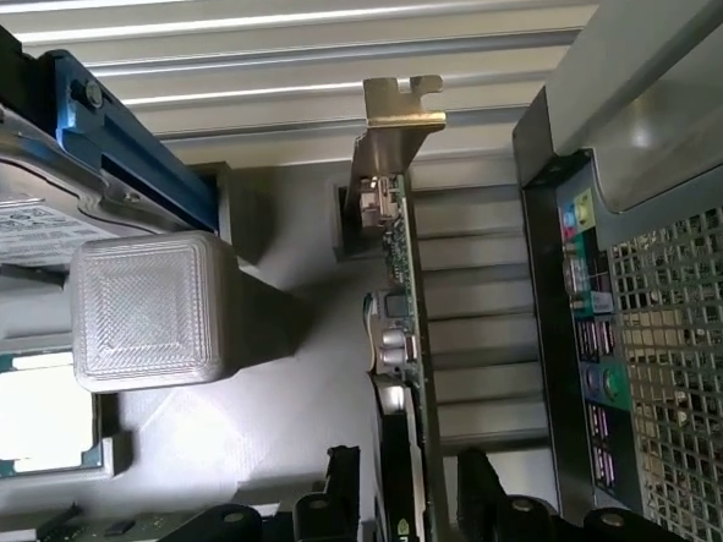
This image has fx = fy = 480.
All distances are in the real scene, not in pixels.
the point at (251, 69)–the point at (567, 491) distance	0.25 metres
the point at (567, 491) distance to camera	0.20 metres
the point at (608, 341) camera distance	0.18 metres
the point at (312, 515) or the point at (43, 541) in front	the point at (312, 515)
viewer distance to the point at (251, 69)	0.25 metres
